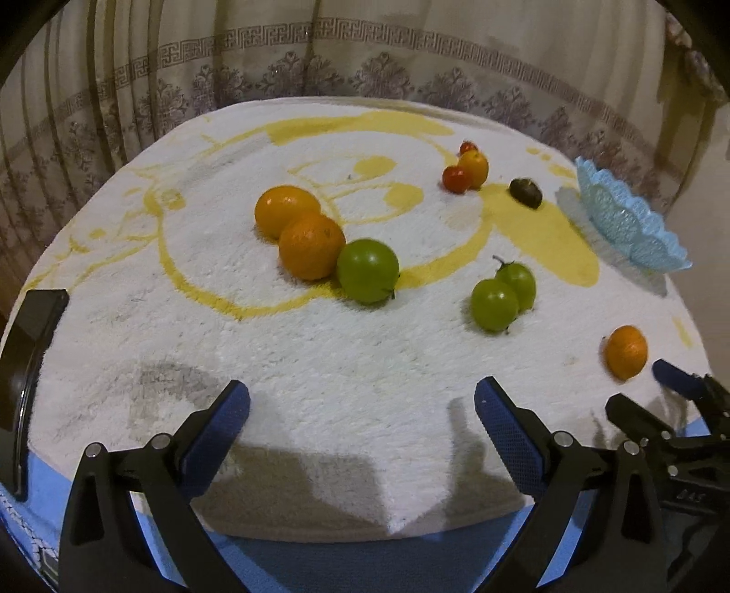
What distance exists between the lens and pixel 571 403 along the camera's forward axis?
12.3cm

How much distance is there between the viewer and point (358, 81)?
45.0 centimetres

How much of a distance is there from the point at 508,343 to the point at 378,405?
8.7 cm

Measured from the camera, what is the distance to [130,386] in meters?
0.102

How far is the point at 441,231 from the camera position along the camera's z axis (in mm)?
206

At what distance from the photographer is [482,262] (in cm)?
19.0

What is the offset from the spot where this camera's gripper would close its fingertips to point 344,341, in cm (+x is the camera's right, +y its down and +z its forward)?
(-0.8, -1.4, 0.9)

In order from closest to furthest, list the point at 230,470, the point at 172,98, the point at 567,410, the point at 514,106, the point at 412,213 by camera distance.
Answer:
1. the point at 230,470
2. the point at 567,410
3. the point at 412,213
4. the point at 172,98
5. the point at 514,106

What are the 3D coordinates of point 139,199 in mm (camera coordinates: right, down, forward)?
(-219, -100, 198)

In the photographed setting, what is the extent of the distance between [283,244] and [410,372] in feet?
0.312

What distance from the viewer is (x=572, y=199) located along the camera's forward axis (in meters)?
0.291

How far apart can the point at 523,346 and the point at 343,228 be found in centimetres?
14.3

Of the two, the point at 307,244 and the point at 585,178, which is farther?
the point at 585,178

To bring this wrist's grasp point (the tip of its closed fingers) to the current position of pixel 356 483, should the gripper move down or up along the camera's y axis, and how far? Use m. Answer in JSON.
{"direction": "down", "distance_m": 0.041}

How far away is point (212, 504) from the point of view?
8.1 centimetres

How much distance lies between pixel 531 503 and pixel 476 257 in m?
0.166

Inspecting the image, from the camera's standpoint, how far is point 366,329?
0.479ft

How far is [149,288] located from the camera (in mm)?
141

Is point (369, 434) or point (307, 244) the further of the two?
point (307, 244)

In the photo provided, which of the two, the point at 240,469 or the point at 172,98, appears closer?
the point at 240,469

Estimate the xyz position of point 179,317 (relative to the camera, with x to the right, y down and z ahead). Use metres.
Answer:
(-0.101, 0.009, 0.132)

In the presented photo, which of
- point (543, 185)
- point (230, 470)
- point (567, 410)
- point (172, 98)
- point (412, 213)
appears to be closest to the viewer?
point (230, 470)

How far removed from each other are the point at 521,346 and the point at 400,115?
44.4 centimetres

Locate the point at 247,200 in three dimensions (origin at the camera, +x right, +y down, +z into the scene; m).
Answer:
(-0.093, -0.082, 0.205)

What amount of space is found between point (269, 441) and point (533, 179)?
41.0 cm

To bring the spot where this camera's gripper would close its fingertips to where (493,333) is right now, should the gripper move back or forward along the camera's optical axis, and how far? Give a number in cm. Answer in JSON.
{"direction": "forward", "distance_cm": 2.1}

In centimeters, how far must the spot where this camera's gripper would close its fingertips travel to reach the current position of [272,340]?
4.7
